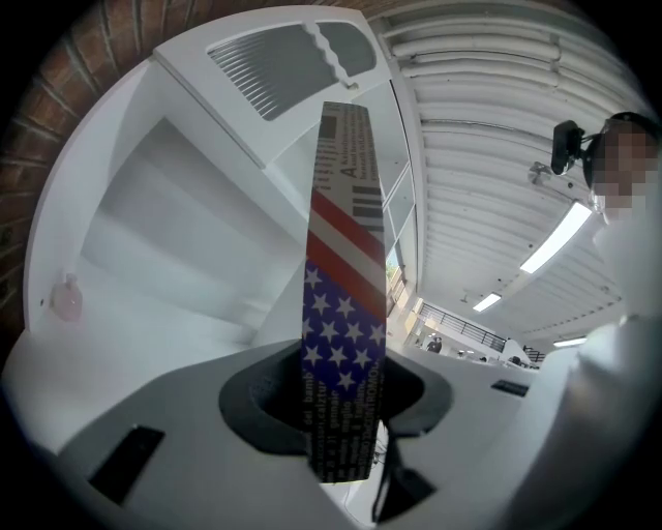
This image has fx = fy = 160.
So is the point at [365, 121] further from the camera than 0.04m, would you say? Yes.
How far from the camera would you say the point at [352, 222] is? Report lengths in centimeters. 8.6cm.
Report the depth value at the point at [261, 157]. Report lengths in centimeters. 21.7cm.
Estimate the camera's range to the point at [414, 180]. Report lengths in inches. 60.1in.
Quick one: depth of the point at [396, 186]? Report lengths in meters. 0.624m.
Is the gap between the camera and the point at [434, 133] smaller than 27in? No.
